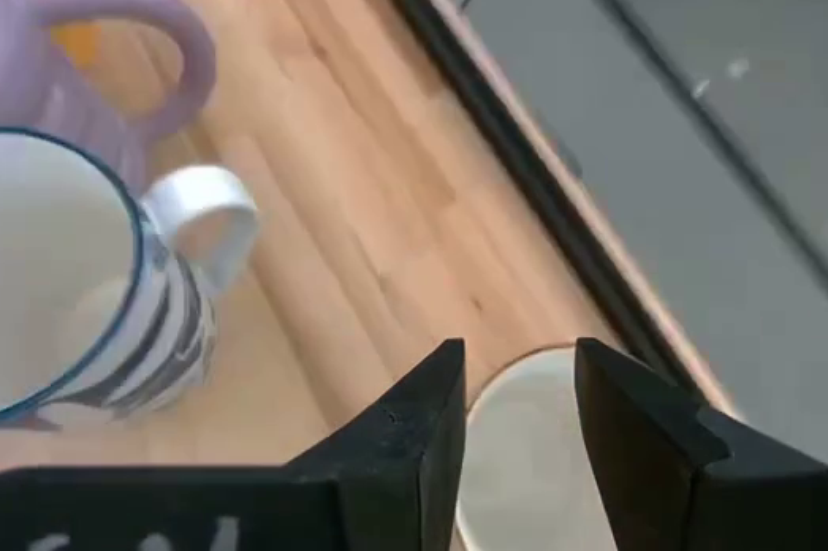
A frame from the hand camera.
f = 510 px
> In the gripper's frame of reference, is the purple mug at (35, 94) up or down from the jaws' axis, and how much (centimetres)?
The gripper's vertical error to the purple mug at (35, 94), expressed in its own frame, is 5.1 centimetres up.
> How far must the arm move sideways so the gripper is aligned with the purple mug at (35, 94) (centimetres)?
For the purple mug at (35, 94): 15.4 centimetres to the left.
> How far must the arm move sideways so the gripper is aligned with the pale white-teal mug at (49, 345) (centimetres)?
For the pale white-teal mug at (49, 345): 13.3 centimetres to the left.
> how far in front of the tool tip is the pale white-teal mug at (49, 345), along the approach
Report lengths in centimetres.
Around 3.2 centimetres to go.
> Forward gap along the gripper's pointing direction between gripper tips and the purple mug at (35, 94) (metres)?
0.079 metres.
